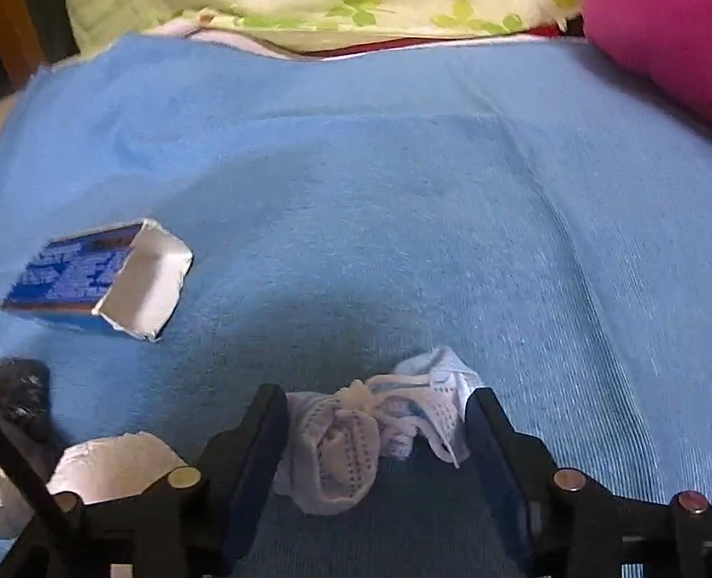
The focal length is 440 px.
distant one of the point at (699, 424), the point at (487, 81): the point at (487, 81)
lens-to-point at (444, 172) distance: 234 mm
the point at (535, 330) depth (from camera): 155 mm
